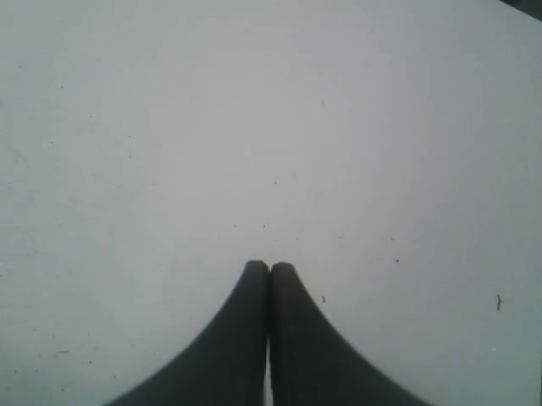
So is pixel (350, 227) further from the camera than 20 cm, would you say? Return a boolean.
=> True
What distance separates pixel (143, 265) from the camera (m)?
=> Approximately 0.313 m
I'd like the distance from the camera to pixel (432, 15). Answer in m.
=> Approximately 0.461 m
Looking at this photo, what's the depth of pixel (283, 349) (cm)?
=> Approximately 7.8 cm
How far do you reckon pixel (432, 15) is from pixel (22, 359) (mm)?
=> Approximately 490 mm
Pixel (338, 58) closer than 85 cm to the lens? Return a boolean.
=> True
